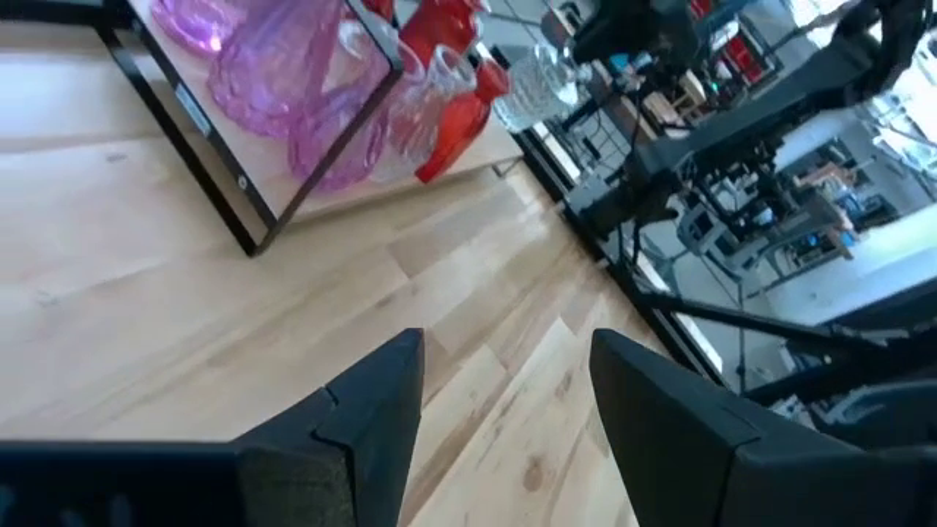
Packing a shelf left to right in the order shown in the photo, does the red vase at x=466, y=111 go in after or before the pink vase at x=271, y=65? after
Which side of the pink vase at x=271, y=65 is its far side from the gripper, left or right, as the camera sees it? left
